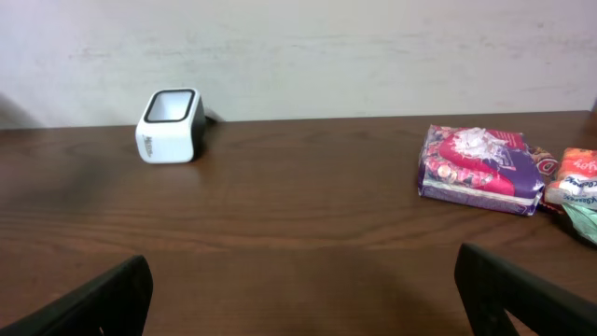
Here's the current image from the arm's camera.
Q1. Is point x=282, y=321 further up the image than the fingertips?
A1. No.

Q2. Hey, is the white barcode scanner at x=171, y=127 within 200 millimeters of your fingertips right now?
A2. No.

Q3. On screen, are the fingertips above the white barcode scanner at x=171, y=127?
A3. No.

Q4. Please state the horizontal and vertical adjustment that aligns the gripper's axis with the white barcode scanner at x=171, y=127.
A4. Left by 187 millimeters and down by 62 millimeters.

